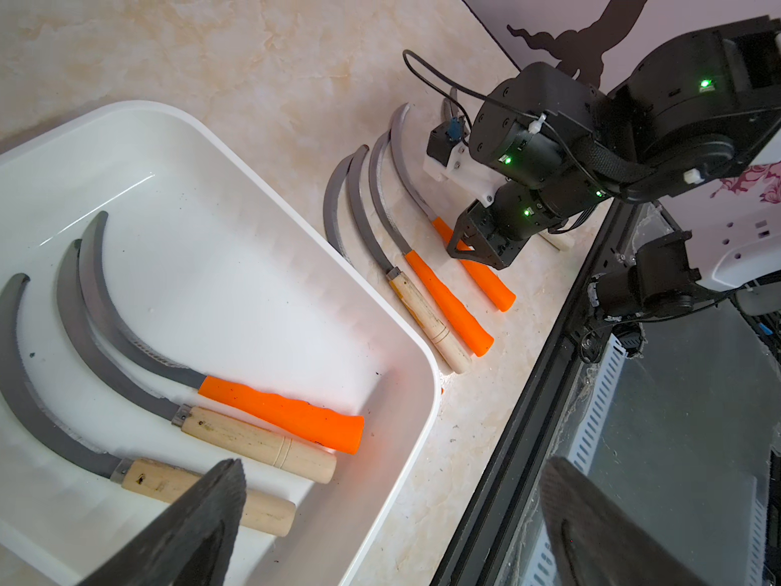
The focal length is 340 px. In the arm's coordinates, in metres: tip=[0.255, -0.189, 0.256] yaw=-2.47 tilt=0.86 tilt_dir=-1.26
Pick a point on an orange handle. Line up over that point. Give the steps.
Orange handle: at (320, 425)
Spot straight below the gripper: (292, 430)
Error right in the image ≈ 0.025 m
Error up in the image ≈ 0.004 m
Image right, in the arm's axes = (cos(yaw), sin(yaw)) = (cos(-2.47), sin(-2.47)) = (-0.783, -0.622)
Image up, in the arm's axes = (-sin(yaw), cos(yaw)) = (0.622, -0.783)
Move = error right · image right + error up · image up = 0.025 · (-0.783, -0.622) + 0.004 · (0.622, -0.783) = (-0.017, -0.019) m
Goal = tip + move = (0.255, -0.189) + (-0.017, -0.019) = (0.238, -0.208) m
Distance to move = √((-0.017)² + (-0.019)²) = 0.025 m
Already lined up (within 0.02 m)? 0.025 ≥ 0.02, so no
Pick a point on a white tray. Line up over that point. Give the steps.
White tray: at (236, 291)
Spot straight below the gripper: (292, 430)
Error right in the image ≈ -0.059 m
Error up in the image ≈ 0.116 m
Image right, in the arm's axes = (cos(yaw), sin(yaw)) = (cos(-2.47), sin(-2.47)) = (-0.783, -0.622)
Image up, in the arm's axes = (-sin(yaw), cos(yaw)) = (0.622, -0.783)
Move = error right · image right + error up · image up = -0.059 · (-0.783, -0.622) + 0.116 · (0.622, -0.783) = (0.118, -0.054) m
Goal = tip + move = (0.255, -0.189) + (0.118, -0.054) = (0.373, -0.243) m
Distance to move = √(0.118² + (-0.054)²) = 0.130 m
Already lined up (within 0.02 m)? 0.130 ≥ 0.02, so no
